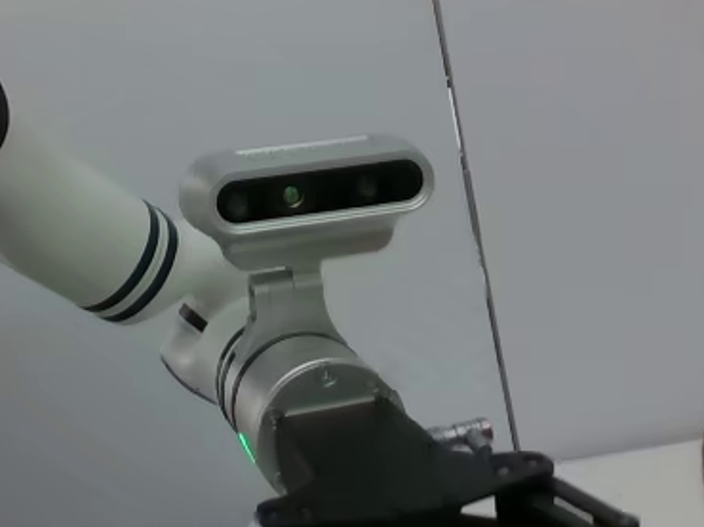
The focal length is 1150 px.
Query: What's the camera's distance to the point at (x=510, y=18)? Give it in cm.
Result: The camera is 79.9 centimeters from the point at (x=510, y=18).
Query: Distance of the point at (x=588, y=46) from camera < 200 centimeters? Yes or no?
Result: Yes.
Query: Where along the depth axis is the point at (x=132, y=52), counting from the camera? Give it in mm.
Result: Around 790 millimeters.
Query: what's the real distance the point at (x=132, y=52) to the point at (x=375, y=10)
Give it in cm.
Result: Looks like 17.1 centimeters.
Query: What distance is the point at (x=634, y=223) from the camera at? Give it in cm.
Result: 82.8 centimeters or so.
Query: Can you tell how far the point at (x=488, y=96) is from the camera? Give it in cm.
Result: Roughly 80.8 centimeters from the viewpoint.
